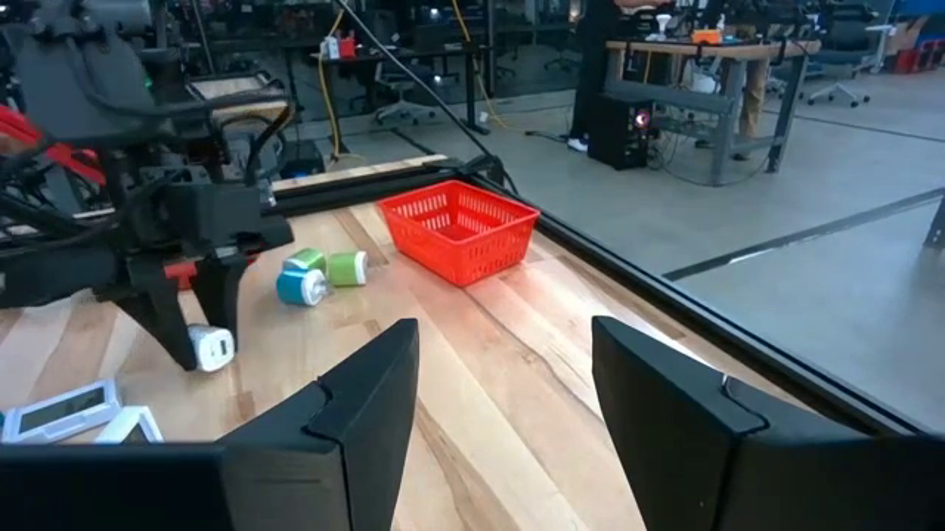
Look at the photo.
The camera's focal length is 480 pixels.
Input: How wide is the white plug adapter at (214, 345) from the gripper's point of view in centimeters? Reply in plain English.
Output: The true width of the white plug adapter at (214, 345) is 2.8 cm.
